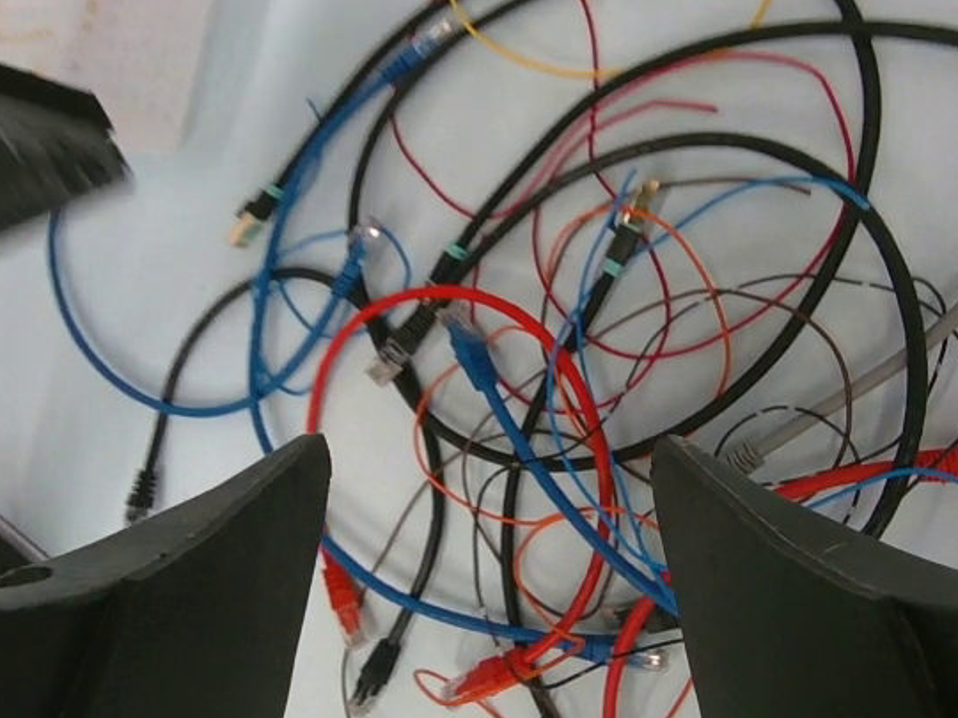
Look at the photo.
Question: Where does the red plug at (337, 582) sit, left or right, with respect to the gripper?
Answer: Left.

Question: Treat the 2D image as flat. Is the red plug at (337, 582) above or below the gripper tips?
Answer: Below.

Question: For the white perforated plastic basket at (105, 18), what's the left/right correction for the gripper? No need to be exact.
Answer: Left 19 centimeters.

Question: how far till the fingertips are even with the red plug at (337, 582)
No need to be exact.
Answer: 6 centimeters.

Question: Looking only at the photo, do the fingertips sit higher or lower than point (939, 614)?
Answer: Higher.

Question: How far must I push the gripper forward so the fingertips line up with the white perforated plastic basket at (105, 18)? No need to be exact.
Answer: 26 centimeters.

